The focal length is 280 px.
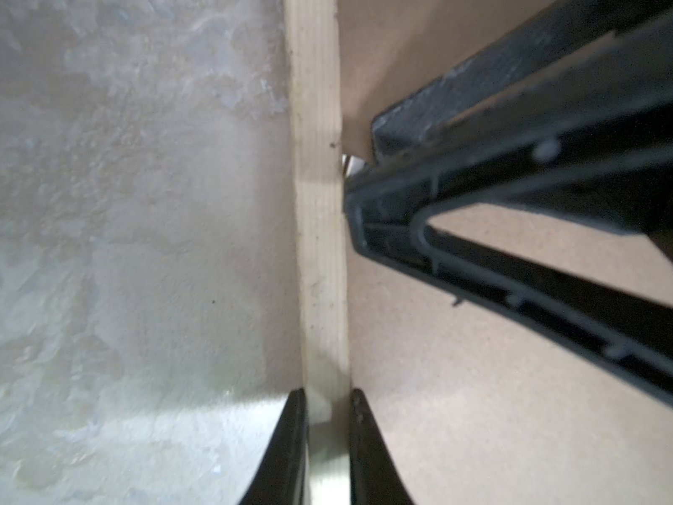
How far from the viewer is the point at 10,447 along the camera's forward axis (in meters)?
0.096

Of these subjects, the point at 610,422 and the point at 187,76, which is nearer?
the point at 187,76

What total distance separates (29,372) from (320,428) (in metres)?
0.101

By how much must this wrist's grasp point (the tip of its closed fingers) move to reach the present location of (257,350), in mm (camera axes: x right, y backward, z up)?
(-25, -9, 15)

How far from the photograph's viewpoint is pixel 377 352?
0.109 meters

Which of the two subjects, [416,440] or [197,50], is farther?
[416,440]

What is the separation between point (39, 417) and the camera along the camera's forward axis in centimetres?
9.6

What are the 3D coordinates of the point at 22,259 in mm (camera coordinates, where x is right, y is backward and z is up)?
(-102, -88, -2)

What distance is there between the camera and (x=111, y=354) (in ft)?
0.317

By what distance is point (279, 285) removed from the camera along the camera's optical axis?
10.2 centimetres

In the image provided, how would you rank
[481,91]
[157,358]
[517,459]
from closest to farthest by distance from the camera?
[481,91], [157,358], [517,459]

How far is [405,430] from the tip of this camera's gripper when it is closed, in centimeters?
4.2

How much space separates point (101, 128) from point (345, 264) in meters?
0.086

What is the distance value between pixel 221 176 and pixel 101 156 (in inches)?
1.46

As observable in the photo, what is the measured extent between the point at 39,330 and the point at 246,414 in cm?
7.5

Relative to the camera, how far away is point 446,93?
7.3cm

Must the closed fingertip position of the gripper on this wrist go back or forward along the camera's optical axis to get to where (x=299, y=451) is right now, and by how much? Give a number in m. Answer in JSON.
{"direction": "back", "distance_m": 0.026}

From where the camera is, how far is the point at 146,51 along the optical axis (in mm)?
84

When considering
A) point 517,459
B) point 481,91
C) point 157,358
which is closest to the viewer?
point 481,91

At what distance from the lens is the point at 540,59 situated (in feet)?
0.218

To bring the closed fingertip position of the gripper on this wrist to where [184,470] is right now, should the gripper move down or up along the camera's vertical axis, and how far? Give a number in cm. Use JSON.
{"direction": "down", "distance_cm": 2.9}

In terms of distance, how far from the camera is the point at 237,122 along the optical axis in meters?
0.091

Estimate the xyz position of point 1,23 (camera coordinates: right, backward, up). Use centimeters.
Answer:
(-9.9, -7.7, 6.3)

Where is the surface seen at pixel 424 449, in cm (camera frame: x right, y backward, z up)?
(3.5, -11.8, -7.4)

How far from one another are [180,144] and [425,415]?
0.130 meters

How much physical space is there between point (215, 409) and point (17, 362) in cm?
6.7
